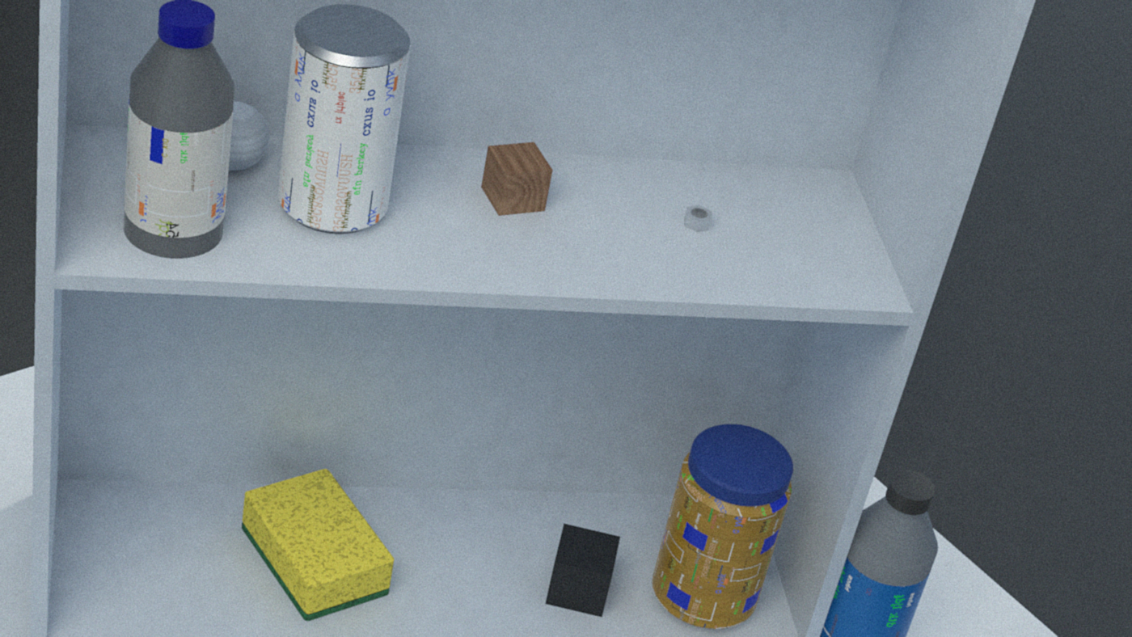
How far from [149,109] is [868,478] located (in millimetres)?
522

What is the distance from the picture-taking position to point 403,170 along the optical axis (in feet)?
4.310

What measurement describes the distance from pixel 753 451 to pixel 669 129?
225mm

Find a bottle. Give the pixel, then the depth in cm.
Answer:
(886, 563), 139.1 cm

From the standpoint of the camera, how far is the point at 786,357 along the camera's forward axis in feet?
4.905

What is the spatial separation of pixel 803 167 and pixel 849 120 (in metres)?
0.045

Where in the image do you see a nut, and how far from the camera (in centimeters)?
(698, 218), 130.9 centimeters

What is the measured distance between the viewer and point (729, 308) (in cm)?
126.0

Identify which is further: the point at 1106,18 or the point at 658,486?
the point at 1106,18

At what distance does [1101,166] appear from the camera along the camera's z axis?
371.2cm

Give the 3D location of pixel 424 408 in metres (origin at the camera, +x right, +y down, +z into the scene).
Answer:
(-0.099, 0.063, 1.477)

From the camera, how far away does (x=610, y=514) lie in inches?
60.43

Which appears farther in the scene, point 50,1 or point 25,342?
point 25,342

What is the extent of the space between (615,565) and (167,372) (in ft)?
1.119

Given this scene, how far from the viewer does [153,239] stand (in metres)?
1.197

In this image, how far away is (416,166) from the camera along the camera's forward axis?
4.327 feet

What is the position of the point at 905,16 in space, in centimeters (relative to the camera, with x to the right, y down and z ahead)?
(21.1, -18.8, 131.6)

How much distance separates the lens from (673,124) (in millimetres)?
1357

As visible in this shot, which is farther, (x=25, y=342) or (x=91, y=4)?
(x=25, y=342)
